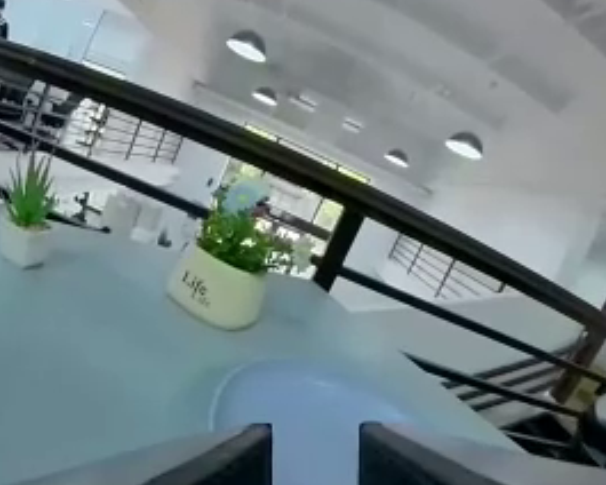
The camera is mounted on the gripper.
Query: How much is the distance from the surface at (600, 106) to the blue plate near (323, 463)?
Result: About 4.95 m
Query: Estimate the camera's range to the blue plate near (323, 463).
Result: About 0.26 m
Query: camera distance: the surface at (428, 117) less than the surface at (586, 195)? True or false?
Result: False
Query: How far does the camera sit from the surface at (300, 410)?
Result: About 0.31 m
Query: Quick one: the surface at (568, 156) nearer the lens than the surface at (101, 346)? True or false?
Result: False
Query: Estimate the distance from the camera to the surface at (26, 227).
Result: About 0.32 m
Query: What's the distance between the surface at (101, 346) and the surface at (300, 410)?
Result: About 0.20 m
